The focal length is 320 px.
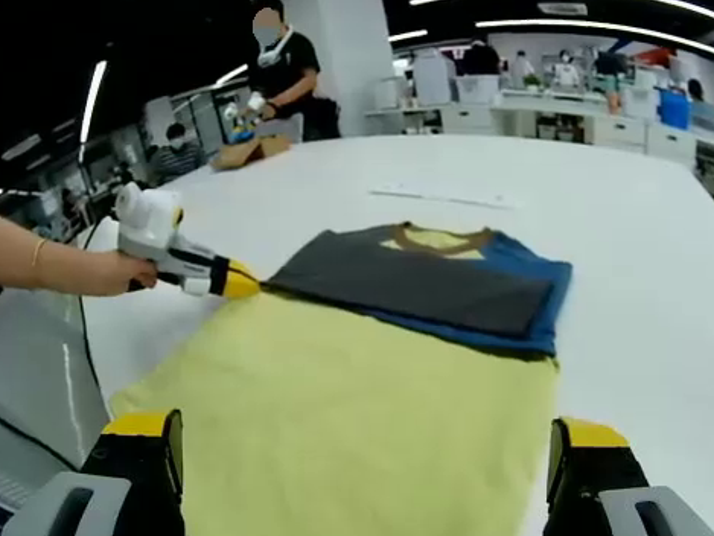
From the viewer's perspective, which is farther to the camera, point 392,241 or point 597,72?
point 597,72

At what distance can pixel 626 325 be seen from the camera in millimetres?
216

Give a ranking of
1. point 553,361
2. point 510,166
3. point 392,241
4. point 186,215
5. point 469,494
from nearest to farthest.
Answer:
1. point 469,494
2. point 553,361
3. point 392,241
4. point 510,166
5. point 186,215

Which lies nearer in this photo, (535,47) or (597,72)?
(597,72)

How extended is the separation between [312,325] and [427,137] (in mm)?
940

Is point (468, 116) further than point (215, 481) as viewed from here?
Yes

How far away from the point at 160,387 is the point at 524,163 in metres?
0.784

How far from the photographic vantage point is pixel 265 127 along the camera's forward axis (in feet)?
5.005

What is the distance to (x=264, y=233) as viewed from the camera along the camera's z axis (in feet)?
1.828

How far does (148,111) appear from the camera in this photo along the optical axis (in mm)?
4192

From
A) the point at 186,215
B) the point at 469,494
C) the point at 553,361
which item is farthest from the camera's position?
the point at 186,215

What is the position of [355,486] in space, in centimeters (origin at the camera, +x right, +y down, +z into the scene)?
(-0.1, 13.0, 16.1)

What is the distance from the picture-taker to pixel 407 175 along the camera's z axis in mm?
686

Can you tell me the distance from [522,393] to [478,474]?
6.6 centimetres

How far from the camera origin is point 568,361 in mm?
208

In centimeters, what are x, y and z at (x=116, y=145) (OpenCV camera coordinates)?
(-393.0, -199.8, 392.4)

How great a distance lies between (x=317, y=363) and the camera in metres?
0.253

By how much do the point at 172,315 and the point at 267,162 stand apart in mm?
996

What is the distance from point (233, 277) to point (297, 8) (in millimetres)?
3444

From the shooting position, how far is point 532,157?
2.249ft

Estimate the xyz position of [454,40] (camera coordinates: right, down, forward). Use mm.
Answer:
(1730, -4072, 4548)

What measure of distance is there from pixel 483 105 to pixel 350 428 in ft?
8.057

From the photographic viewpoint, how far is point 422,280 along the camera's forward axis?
1.091 ft
